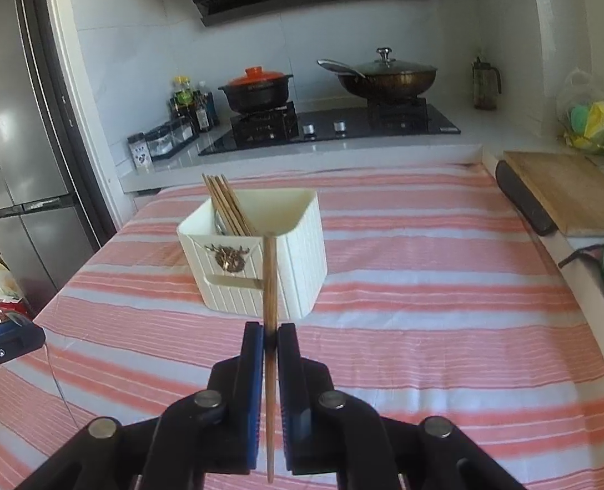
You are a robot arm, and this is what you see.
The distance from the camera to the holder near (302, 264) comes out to 40 centimeters.
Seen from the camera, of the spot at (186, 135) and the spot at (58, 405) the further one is the spot at (186, 135).
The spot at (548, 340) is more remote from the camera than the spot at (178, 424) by 25 centimeters.
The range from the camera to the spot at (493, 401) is 27 centimeters.
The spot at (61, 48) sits 65 centimeters from the camera.
